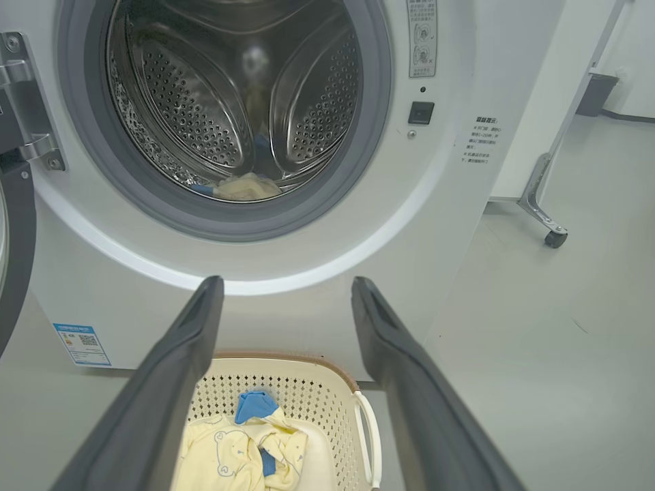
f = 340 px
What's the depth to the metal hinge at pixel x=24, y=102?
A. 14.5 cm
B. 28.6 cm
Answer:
B
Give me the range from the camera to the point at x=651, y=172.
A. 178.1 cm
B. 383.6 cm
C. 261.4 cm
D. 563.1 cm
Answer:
A
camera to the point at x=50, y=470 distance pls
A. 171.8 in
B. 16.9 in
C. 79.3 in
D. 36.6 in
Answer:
B
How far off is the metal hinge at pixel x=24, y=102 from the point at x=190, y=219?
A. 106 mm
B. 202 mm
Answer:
B
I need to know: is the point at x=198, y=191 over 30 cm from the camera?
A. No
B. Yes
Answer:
B
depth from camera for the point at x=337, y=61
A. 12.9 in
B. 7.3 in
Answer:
A
